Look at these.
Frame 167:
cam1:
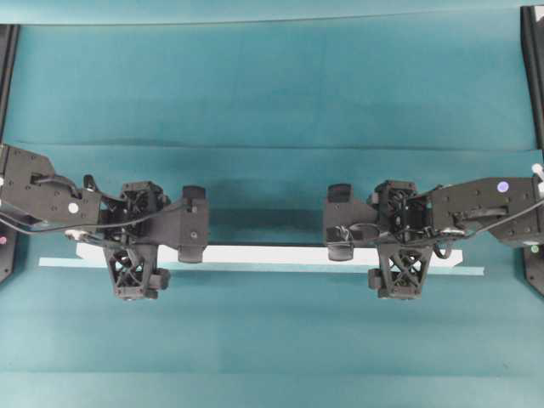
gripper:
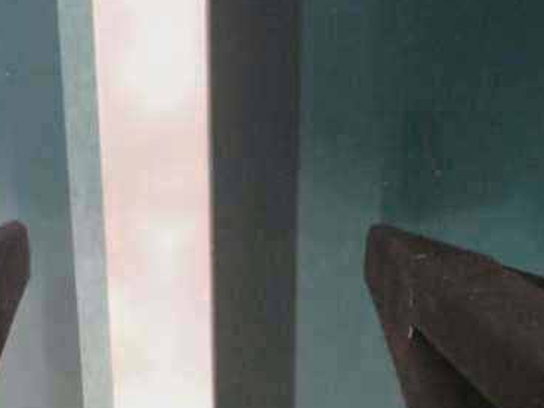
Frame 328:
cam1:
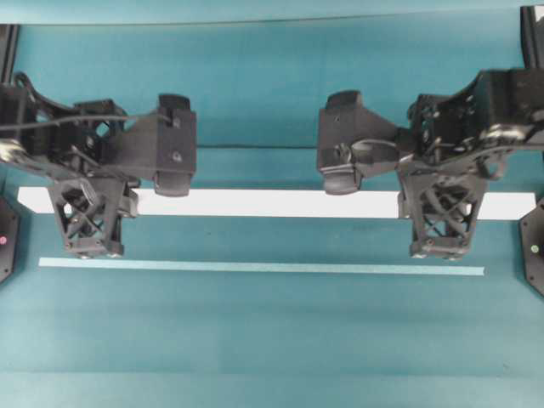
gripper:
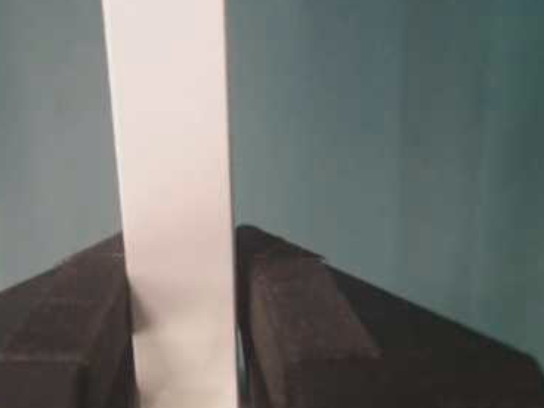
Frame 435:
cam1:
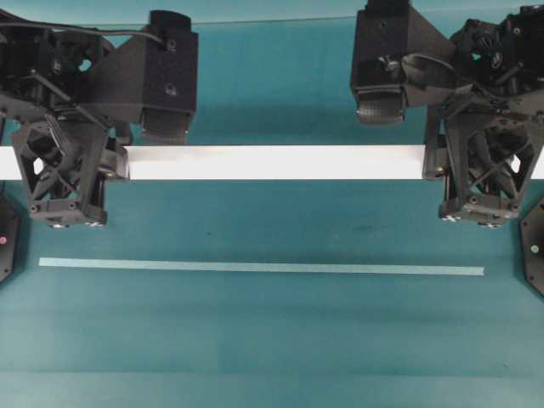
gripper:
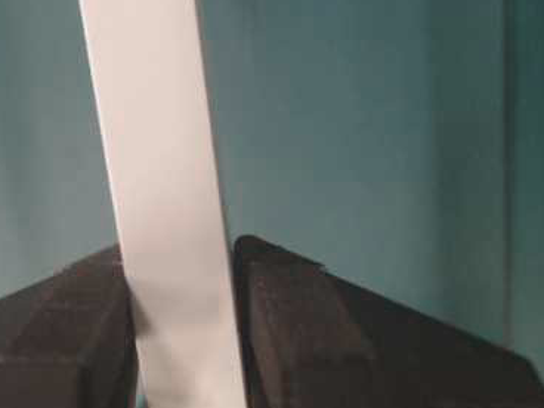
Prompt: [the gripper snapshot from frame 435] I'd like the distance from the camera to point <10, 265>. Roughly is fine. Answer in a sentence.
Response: In camera coordinates, point <10, 265> has a depth of 508mm.

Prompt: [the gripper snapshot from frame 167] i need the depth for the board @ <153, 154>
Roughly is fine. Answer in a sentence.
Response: The distance from the camera to the board @ <153, 154> is 166mm.

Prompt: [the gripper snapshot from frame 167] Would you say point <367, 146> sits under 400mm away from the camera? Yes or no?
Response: Yes.

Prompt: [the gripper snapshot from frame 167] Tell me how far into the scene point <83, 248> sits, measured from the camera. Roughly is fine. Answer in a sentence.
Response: Relative to the camera, point <83, 248> sits at a depth of 176mm.

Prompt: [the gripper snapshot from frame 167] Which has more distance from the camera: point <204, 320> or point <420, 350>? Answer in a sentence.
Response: Comparing how far point <420, 350> and point <204, 320> are from the camera, the farther is point <204, 320>.

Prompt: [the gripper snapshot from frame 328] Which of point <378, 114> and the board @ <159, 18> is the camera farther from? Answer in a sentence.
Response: Of point <378, 114> and the board @ <159, 18>, the one with the larger depth is point <378, 114>.

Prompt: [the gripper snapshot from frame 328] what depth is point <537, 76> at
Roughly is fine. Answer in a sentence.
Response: The distance between the lens and point <537, 76> is 394mm.

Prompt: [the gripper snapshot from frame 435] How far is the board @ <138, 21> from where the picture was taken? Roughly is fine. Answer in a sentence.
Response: The board @ <138, 21> appears at a camera distance of 119mm.

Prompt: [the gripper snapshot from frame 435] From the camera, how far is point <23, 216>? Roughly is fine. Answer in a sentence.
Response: In camera coordinates, point <23, 216> has a depth of 499mm.

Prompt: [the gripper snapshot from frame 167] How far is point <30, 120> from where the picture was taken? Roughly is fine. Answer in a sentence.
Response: The range from the camera to point <30, 120> is 168mm.

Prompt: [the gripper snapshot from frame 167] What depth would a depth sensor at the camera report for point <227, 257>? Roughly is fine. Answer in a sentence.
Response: From the lens, point <227, 257> is about 177mm away.

